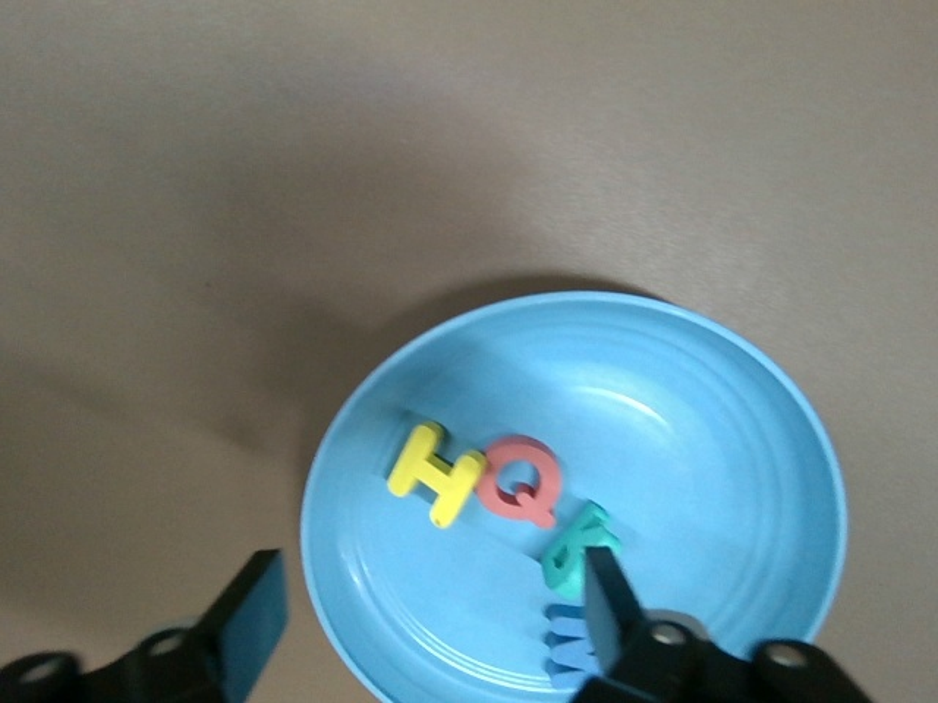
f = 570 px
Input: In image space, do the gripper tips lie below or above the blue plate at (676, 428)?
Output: Below.
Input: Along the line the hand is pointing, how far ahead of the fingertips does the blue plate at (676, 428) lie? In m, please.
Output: 0.052 metres.
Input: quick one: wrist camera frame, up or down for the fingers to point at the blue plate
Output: Up.
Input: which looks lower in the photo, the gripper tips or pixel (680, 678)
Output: Pixel (680, 678).
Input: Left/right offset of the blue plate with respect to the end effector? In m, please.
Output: 0.088 metres to the right.
